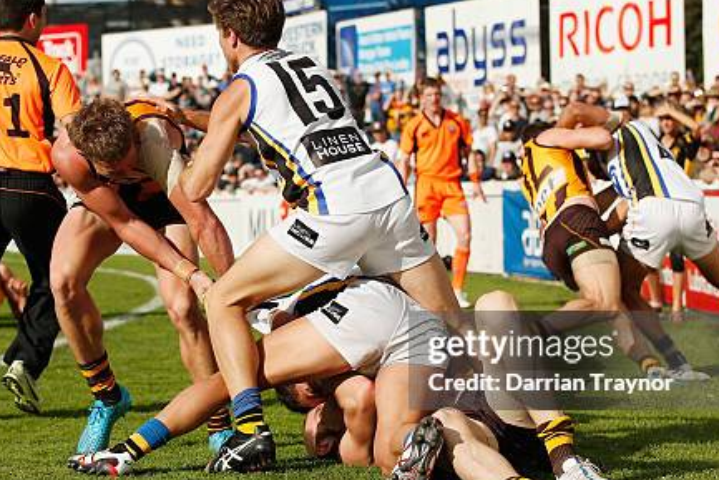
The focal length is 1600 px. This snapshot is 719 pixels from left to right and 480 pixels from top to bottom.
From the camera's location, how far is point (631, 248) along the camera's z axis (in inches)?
418

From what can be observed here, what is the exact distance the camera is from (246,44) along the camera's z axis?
266 inches

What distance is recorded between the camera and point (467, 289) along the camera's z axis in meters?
18.2

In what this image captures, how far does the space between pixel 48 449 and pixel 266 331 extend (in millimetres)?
1333

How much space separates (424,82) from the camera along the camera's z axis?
57.2 feet

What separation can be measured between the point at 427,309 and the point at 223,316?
2.88 feet

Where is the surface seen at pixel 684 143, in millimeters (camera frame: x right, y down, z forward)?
(3230, -956, 15971)

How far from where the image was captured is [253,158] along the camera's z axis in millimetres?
32712

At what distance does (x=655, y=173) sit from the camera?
10.8 metres

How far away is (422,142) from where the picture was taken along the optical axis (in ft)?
57.1

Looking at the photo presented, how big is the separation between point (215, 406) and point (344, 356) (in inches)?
26.0

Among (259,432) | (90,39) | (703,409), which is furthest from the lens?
(90,39)

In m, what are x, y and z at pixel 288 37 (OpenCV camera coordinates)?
(-1.65, -4.68, 36.96)

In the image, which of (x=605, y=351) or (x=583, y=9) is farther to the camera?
(x=583, y=9)

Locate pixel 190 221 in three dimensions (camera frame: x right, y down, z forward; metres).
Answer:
(-0.75, -0.08, 7.03)

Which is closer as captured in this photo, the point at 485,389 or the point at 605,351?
the point at 485,389

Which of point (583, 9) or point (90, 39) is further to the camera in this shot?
point (90, 39)

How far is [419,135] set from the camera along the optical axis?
17388 mm

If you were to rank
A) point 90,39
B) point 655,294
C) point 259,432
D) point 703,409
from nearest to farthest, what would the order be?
point 259,432 → point 703,409 → point 655,294 → point 90,39

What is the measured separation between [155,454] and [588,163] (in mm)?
4983

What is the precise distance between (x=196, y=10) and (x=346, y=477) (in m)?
41.6

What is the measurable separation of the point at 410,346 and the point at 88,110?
5.82ft

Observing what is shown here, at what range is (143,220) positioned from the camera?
775 centimetres
